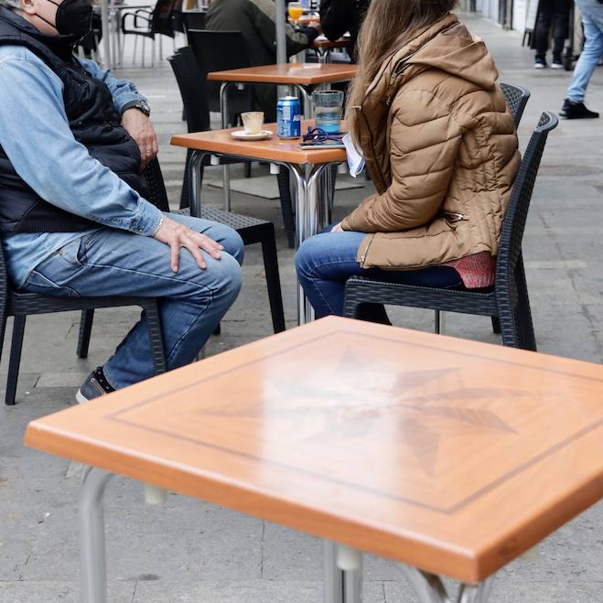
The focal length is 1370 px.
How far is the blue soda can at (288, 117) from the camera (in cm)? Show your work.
Endpoints: (288, 95), (288, 138)
True span ≈ 15.7 cm
Span in pixels = 138 - 95 = 43 px
Distance = focal length × true span / span in pixels = 1370 × 15.7 / 43 = 500.2 cm
